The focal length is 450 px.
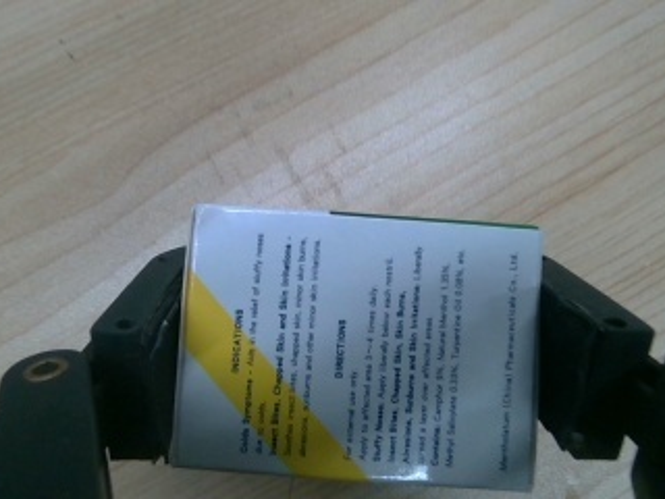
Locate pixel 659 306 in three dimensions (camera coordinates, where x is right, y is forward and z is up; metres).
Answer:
(0.089, 0.130, -0.016)

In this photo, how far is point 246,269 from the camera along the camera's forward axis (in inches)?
3.15

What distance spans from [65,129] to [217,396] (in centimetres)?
9.9

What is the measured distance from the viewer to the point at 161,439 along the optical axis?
2.79 inches

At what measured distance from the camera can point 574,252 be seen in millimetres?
130

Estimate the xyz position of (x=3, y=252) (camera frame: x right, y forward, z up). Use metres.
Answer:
(-0.095, 0.122, -0.001)

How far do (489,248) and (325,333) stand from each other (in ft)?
0.11

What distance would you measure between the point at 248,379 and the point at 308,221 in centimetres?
3.0

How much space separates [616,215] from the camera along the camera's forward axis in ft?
0.43

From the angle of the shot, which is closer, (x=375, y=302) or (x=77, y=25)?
(x=375, y=302)

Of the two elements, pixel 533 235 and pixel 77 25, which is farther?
pixel 77 25

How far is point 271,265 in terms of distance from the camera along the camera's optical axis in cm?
8.0

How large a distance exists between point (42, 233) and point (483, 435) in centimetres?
12.3

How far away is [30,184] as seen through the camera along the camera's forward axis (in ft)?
0.41

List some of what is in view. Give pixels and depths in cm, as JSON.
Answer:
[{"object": "small white carton", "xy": [362, 350], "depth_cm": 7.9}, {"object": "table", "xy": [65, 136], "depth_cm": 12.7}]

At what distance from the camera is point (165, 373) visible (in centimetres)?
7.3

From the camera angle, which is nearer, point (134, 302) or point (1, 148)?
point (134, 302)

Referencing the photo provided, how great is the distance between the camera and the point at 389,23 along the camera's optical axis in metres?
0.14
